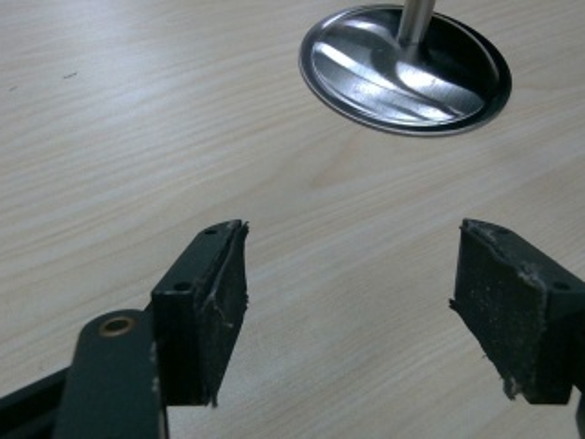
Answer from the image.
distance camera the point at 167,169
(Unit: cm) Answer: Approximately 22.3cm.
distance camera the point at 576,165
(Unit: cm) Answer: Approximately 23.3cm.
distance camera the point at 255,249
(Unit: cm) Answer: Approximately 19.6cm.
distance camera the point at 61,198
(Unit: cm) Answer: Approximately 21.0cm.
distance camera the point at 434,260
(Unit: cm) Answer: Approximately 19.4cm.
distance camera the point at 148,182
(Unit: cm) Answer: Approximately 21.8cm.
